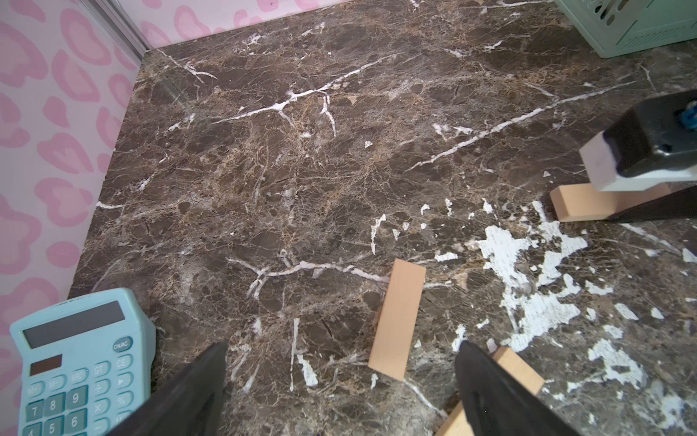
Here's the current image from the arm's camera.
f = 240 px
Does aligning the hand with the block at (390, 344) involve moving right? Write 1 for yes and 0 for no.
1
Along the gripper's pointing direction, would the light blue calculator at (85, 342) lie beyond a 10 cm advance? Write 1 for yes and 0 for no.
0
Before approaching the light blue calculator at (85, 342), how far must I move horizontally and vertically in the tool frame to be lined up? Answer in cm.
The gripper should go 23 cm left and 11 cm down.
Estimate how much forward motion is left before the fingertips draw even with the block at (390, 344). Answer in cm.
7 cm along the approach axis.
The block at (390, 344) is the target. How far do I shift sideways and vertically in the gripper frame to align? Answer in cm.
The sideways and vertical offset from the gripper's axis to the block at (390, 344) is 4 cm right and 9 cm down.
